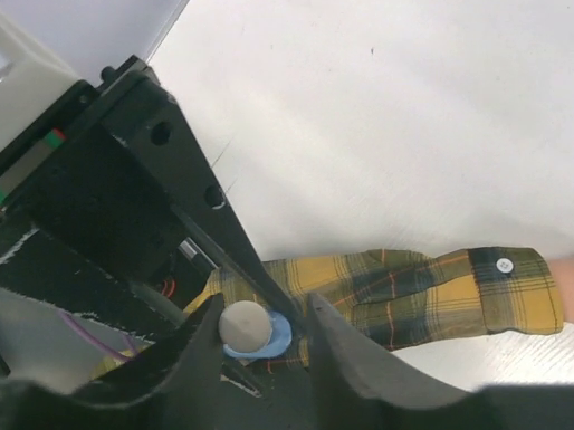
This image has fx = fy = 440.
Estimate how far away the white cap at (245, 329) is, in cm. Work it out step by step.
Actual size: about 1.5 cm
Edges: (245, 301), (245, 352)
Size in the image = 352 - 301 = 51 px
Distance from the camera = focal length * actual size / size in the image = 440 * 1.5 / 51 = 12.9 cm
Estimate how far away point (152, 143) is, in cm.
13.3
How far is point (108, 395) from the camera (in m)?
0.066
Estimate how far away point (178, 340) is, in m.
0.101
